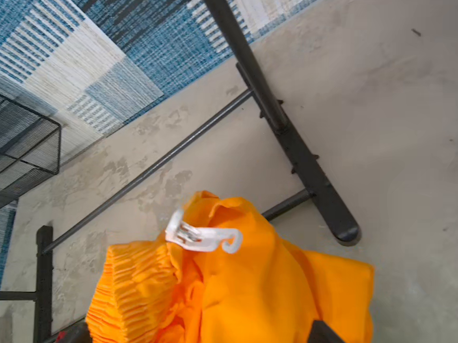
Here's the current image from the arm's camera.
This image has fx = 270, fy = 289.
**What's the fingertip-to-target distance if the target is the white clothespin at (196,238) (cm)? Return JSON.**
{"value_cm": 8.1}

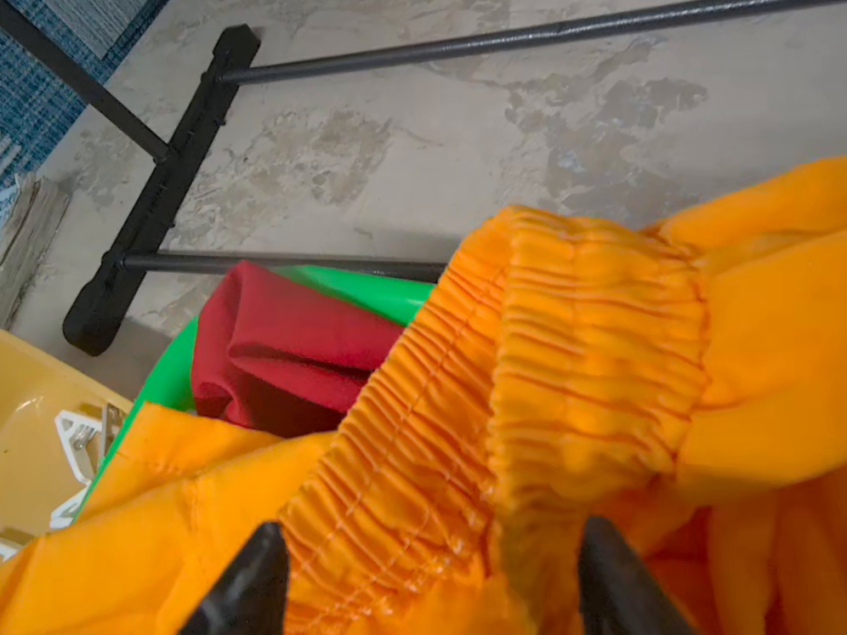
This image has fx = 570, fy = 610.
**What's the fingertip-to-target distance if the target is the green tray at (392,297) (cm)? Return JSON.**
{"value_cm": 14.5}

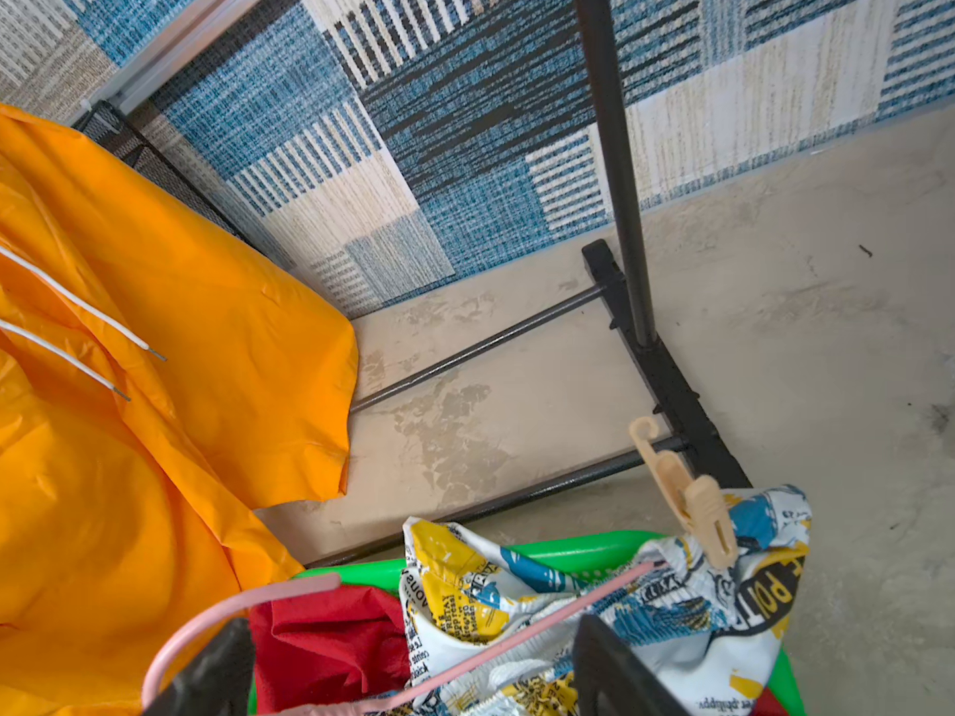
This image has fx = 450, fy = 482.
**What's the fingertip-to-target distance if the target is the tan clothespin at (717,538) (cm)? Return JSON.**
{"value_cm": 17.9}

